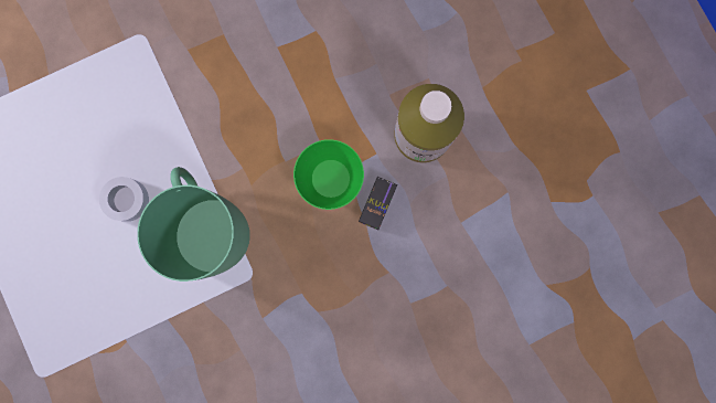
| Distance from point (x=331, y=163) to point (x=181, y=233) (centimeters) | 19.9 |
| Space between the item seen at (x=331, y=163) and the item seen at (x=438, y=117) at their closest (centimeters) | 4.9 |
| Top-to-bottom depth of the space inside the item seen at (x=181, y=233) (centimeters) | 10.9 |
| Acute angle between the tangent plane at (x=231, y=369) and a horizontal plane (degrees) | 0 |
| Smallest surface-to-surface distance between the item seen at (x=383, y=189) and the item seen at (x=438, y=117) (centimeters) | 3.6 |
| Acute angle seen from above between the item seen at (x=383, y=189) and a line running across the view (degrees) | 67 |
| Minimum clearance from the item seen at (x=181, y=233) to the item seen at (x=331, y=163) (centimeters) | 6.9 |
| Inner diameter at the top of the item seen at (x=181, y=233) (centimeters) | 9.5 |
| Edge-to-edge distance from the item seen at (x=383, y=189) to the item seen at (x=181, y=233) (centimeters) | 12.9 |
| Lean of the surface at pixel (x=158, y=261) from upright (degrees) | 1 |
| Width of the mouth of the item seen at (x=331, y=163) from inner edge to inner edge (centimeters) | 7.8 |
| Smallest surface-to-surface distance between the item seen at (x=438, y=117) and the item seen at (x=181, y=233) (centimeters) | 19.8 |
